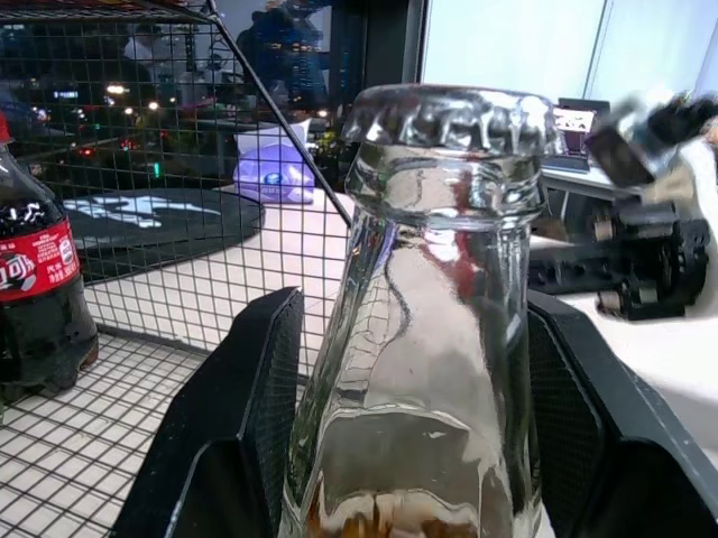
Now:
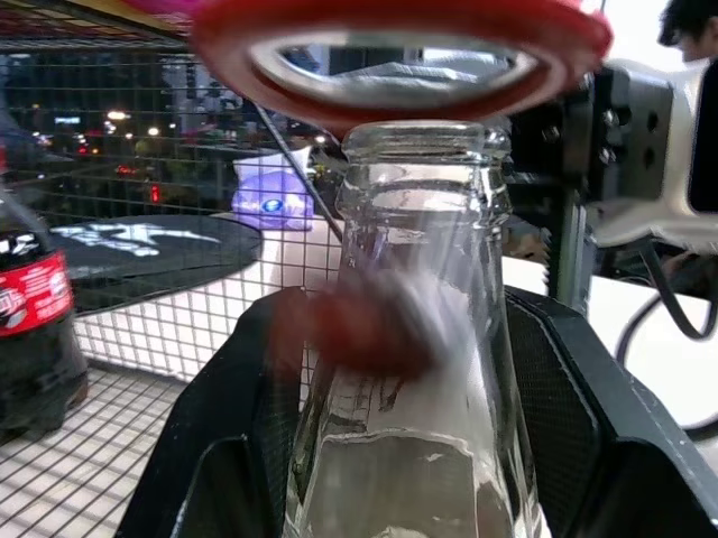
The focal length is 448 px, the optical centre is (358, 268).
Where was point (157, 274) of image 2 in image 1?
[161, 244]
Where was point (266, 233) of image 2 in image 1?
[267, 206]
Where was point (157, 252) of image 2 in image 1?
[160, 224]
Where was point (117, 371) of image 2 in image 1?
[125, 335]
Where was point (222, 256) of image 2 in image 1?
[224, 228]
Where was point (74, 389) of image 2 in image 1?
[85, 351]
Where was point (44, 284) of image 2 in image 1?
[53, 250]
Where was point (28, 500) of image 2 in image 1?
[46, 450]
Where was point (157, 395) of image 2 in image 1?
[163, 357]
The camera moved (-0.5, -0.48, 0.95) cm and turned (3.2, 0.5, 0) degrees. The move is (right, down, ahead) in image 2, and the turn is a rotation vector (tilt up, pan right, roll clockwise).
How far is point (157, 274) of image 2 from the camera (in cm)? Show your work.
In image 1: (161, 244)
Lens distortion: small
Without the rotation = (161, 244) rotated by (-3.2, -0.5, 0) degrees = (157, 269)
Parallax in y = 269 - 274 = -5 px, too small to triangulate
Depth by eye ≈ 41.4 cm
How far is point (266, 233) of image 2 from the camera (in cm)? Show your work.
In image 1: (267, 206)
Lens distortion: small
Without the rotation = (267, 206) rotated by (-3.2, -0.5, 0) degrees = (263, 231)
Parallax in x = 263 - 266 = -3 px, too small to triangulate
Depth by eye ≈ 64.6 cm
